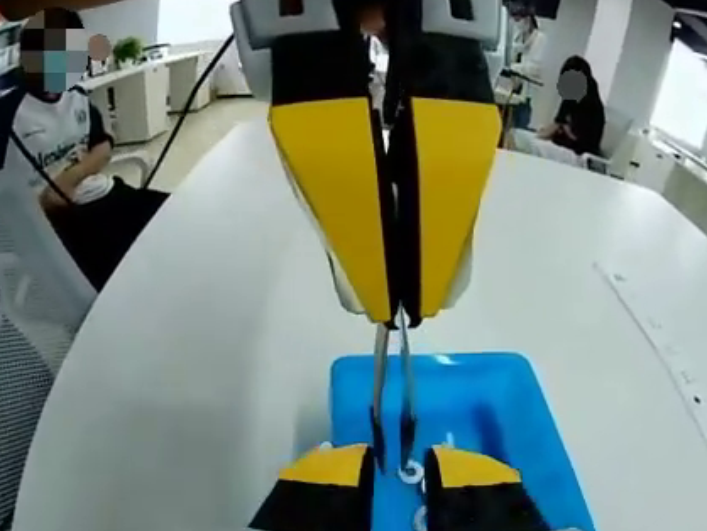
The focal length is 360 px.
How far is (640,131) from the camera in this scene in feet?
7.96

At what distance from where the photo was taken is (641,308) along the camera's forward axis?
1.079 feet

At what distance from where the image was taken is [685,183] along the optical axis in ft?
6.14

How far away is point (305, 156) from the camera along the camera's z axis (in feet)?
0.22

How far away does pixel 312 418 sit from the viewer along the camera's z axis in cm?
21.5

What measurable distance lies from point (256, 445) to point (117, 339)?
0.506 ft

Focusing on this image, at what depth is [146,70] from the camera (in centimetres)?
243.3

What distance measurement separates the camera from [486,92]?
7.1 cm

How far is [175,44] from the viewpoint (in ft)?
11.15

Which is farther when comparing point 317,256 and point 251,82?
point 317,256

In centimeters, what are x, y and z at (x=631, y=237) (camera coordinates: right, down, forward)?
(48.1, -5.7, 48.6)

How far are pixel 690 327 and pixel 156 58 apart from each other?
4563 mm

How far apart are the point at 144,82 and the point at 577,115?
339.0cm

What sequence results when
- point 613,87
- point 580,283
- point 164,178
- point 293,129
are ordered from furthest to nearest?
point 613,87 > point 164,178 > point 580,283 > point 293,129

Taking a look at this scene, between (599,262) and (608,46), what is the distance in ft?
13.46

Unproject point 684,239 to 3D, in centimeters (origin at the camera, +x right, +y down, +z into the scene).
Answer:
(73.2, -7.5, 54.6)

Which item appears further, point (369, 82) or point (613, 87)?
point (613, 87)
